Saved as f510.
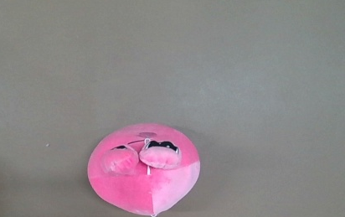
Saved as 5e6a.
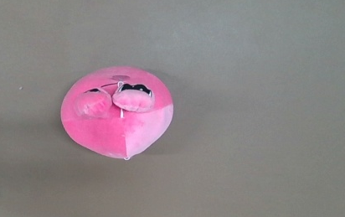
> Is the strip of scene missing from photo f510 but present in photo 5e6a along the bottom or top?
Bottom
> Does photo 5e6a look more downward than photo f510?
Yes
